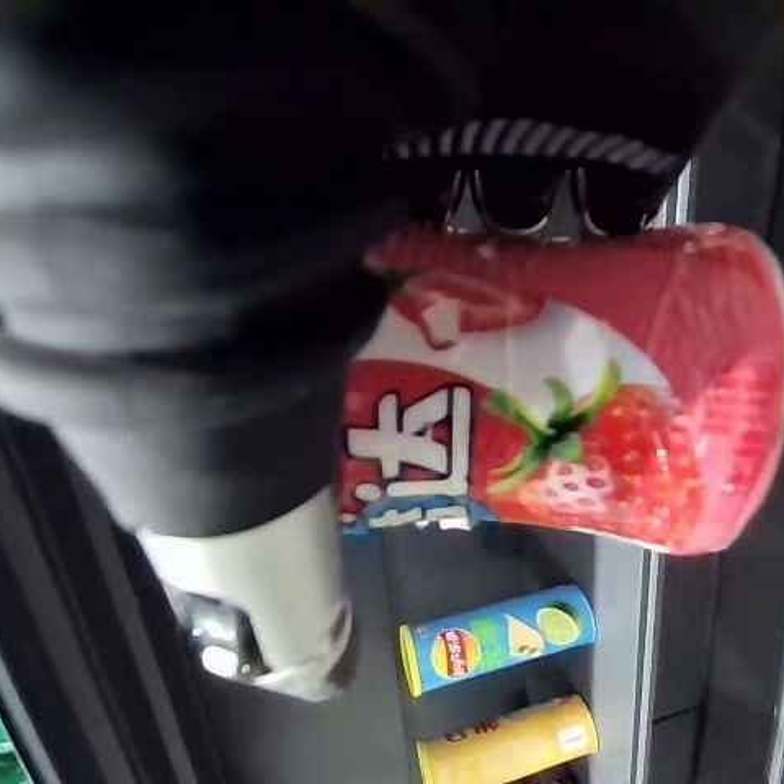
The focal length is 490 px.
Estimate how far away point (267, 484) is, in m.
0.063
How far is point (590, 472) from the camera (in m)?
0.083
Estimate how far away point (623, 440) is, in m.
0.082
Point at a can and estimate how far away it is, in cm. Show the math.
Position in the image: (454, 649)
Endpoints: (403, 662), (589, 605)
Size in the image = √((589 − 403)² + (662 − 605)²) = 195 px
True size ≈ 19.7 cm
Distance from the camera = focal length × true size / size in the image = 490 × 19.7 / 195 = 49.5 cm
